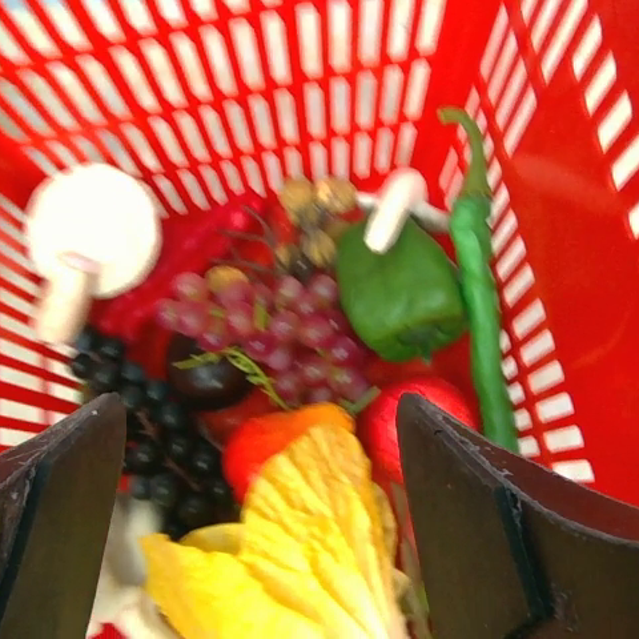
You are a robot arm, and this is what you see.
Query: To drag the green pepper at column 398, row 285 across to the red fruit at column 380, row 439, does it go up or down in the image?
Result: down
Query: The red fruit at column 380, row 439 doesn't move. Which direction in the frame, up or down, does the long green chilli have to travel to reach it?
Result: down
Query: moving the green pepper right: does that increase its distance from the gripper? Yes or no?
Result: yes
